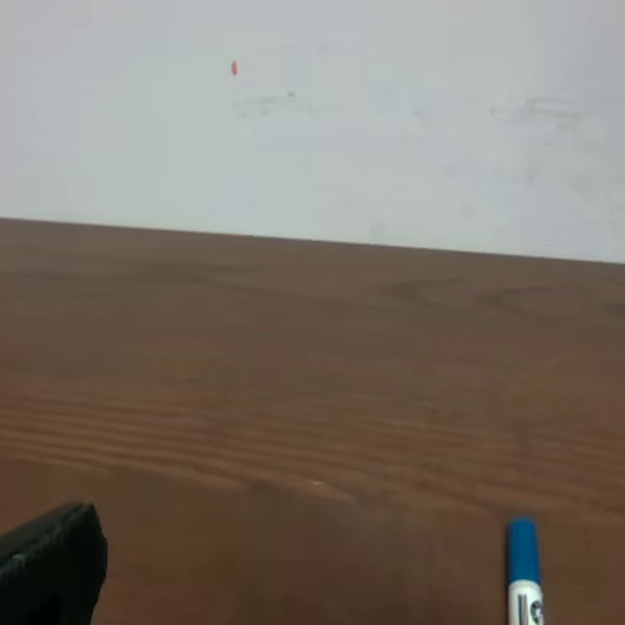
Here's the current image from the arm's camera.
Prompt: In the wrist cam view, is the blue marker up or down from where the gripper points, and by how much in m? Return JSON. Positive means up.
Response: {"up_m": -0.148}

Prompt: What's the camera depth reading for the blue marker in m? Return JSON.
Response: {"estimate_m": 0.259}

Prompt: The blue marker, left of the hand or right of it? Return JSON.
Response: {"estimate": "right"}

